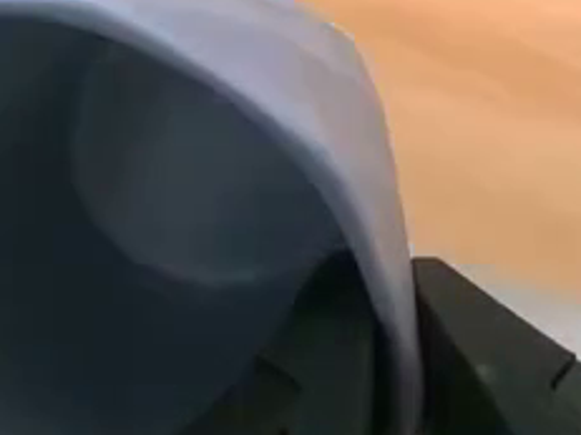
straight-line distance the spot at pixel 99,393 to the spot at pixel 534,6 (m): 0.180
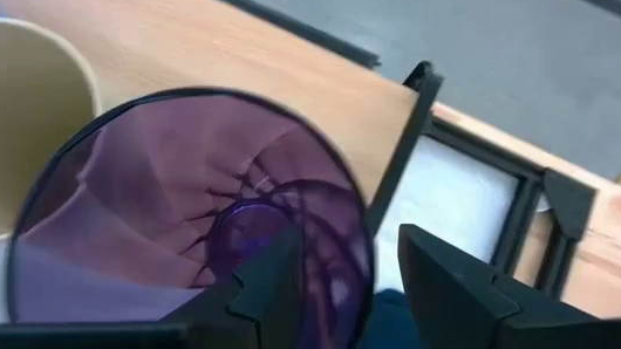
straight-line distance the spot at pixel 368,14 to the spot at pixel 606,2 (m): 0.984
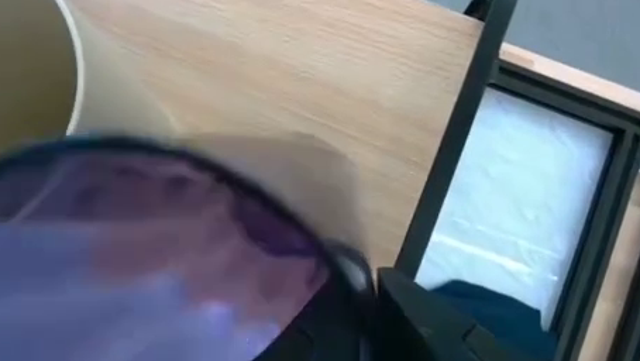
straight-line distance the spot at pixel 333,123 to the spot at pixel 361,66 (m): 0.034
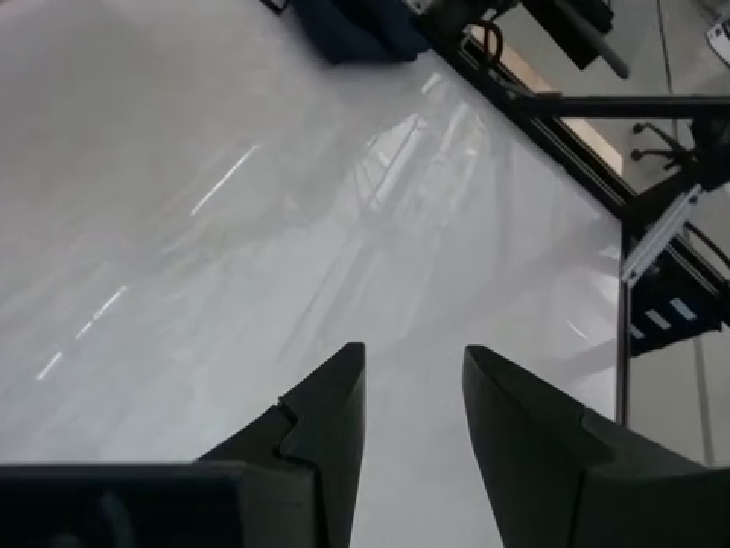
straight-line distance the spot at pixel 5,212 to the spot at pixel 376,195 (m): 0.271
